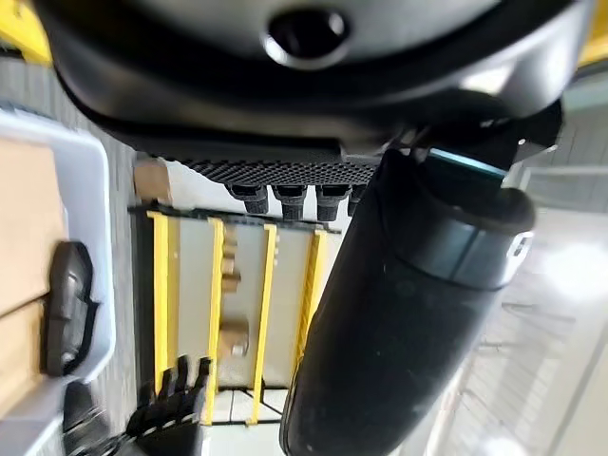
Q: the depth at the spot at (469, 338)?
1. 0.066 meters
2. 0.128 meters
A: 1.
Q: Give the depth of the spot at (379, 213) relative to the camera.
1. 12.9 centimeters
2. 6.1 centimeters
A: 2.
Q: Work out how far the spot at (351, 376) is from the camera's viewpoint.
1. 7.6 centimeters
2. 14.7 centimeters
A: 1.
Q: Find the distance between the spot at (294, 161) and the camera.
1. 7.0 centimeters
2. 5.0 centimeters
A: 1.
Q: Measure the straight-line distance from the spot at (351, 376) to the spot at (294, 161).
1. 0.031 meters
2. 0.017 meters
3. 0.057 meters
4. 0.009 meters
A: 3.
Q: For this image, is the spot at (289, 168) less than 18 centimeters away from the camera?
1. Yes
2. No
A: 1.
